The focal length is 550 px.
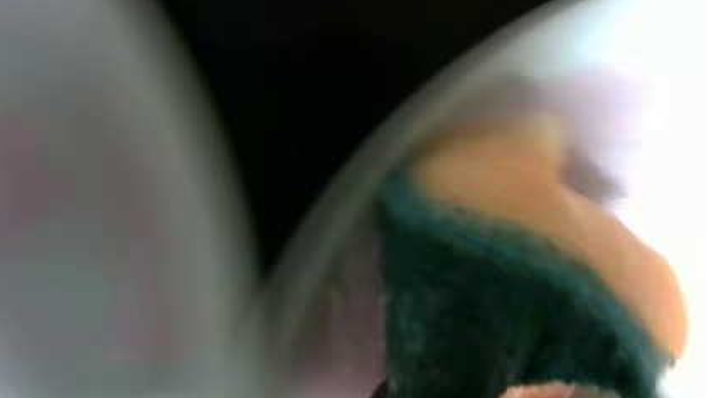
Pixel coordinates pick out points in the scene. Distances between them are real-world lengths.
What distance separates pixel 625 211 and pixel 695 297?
24mm

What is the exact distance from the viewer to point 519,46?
3.75 inches

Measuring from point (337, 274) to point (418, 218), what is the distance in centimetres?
1.9

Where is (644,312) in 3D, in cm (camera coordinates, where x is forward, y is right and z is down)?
(9.7, 5.6, 2.2)

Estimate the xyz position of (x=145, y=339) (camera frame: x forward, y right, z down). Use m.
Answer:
(0.097, -0.034, 0.024)

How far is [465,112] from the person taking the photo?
0.318 ft

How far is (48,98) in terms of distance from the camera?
0.09 meters

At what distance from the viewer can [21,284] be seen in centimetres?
9.5

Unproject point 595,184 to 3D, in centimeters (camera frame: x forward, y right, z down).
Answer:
(10.0, 4.7, -0.3)

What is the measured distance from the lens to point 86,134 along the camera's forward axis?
0.09 metres

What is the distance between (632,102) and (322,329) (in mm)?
72

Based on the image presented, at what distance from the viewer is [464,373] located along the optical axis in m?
0.08

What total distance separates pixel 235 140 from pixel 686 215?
0.284 feet

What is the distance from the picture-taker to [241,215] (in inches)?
3.82

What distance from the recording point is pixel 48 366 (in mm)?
97

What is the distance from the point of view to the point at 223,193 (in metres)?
0.10

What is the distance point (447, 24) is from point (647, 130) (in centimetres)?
4.4

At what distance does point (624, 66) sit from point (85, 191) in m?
0.10
